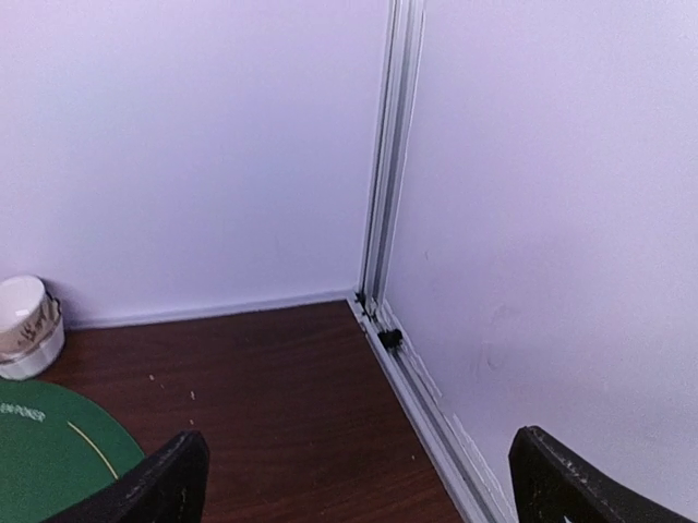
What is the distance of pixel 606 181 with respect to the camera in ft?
0.62

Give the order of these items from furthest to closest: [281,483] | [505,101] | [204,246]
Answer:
[204,246]
[281,483]
[505,101]

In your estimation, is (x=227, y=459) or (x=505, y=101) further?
(x=227, y=459)

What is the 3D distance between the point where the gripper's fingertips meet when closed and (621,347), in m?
0.19

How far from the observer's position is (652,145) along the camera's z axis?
0.15 meters

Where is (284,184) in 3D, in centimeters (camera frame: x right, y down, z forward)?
(-8.5, -9.0, 43.8)

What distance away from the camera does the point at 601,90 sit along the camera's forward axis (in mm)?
177

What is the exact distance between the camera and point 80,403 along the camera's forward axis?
1.016ft

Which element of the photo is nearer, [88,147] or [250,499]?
[250,499]

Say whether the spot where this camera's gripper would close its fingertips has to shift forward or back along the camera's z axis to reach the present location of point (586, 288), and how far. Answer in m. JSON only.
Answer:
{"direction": "forward", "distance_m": 0.122}

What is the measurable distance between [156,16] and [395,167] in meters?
0.33

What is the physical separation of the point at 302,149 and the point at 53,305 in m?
0.39

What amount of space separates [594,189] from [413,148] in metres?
0.25

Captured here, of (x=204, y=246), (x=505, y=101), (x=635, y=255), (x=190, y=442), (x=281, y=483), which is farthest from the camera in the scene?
(x=204, y=246)

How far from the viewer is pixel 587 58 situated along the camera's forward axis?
0.18 meters

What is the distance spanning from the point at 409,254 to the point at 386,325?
0.388ft

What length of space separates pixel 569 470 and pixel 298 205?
0.43m

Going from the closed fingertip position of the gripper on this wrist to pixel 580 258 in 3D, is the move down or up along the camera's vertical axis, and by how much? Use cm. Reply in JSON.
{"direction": "up", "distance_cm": 5.5}

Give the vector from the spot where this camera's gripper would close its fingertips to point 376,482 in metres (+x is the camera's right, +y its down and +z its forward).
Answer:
(0.019, 0.150, 0.205)

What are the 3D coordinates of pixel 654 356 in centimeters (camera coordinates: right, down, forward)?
(17.6, 5.7, 16.2)

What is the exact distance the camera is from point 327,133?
1.388ft

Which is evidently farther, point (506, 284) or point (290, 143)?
point (290, 143)

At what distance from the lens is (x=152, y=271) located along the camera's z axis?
43.4cm

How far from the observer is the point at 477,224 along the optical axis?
32.7cm

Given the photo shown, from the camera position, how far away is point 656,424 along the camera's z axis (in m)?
0.16

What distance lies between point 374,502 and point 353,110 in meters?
0.42

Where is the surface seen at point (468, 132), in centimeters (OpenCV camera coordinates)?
(10.5, -11.7, 31.8)
